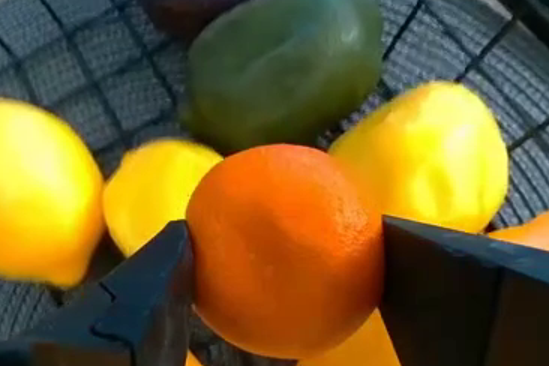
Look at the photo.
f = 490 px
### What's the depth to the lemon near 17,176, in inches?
about 6 inches

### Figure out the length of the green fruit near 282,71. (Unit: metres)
about 0.08 metres

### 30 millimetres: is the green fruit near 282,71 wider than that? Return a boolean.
true

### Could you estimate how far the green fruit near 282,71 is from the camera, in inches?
about 6 inches

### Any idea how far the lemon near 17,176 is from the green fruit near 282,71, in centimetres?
about 9 centimetres

